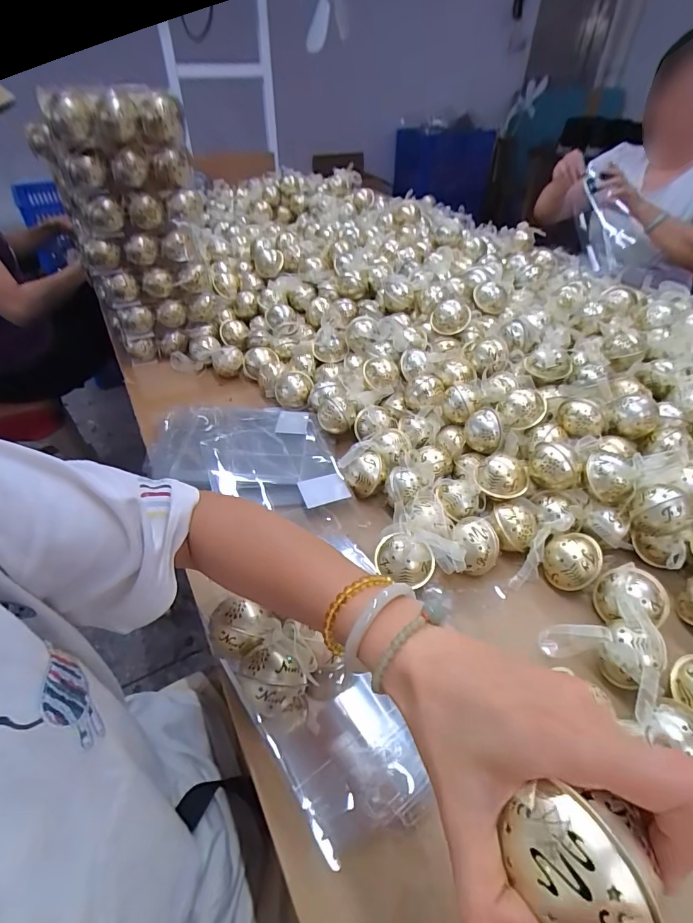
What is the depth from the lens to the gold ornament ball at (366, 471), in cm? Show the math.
Edge pixels: (347, 486), (382, 460)
Real size across the line of sight ≈ 5.5 cm
Apparent size = sqrt((382 - 347)^2 + (486 - 460)^2) = 44 px
Focal length ≈ 440 px
Depth = focal length * real size / apparent size = 440 * 5.5 / 44 = 55.0 cm
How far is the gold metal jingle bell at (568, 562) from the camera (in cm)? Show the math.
Edge pixels: (541, 561), (603, 561)
Real size across the line of sight ≈ 6.5 cm
Apparent size = 603 - 541 = 62 px
Depth = focal length * real size / apparent size = 440 * 6.5 / 62 = 46.1 cm
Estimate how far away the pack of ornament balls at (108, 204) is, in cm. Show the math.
Edge pixels: (90, 87), (153, 361)
Real size across the line of sight ≈ 47.6 cm
Apparent size = sqrt((153 - 90)^2 + (361 - 87)^2) = 281 px
Depth = focal length * real size / apparent size = 440 * 47.6 / 281 = 74.5 cm
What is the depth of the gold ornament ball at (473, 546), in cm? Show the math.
Edge pixels: (476, 516), (476, 576)
Real size across the line of sight ≈ 6.5 cm
Apparent size = 576 - 516 = 60 px
Depth = focal length * real size / apparent size = 440 * 6.5 / 60 = 47.7 cm
